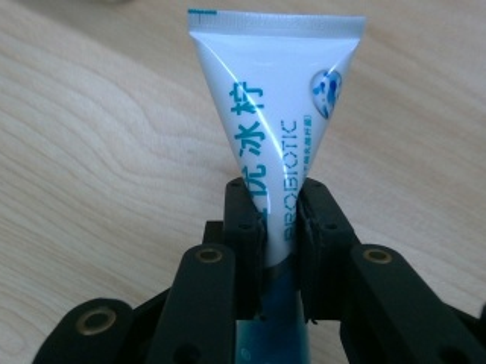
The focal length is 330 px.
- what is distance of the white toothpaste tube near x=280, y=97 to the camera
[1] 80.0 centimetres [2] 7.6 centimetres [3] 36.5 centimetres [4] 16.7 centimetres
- 2
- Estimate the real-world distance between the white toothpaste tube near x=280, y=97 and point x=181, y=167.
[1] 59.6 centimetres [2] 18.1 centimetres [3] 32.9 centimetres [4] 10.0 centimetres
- 4
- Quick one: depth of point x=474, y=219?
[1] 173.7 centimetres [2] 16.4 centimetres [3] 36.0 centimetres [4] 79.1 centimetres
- 2
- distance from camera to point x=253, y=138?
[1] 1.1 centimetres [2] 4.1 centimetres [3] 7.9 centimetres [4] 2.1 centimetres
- 3
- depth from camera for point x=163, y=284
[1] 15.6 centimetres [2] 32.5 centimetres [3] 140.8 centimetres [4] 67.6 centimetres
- 1
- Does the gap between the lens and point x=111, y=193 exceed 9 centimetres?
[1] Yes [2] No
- 1
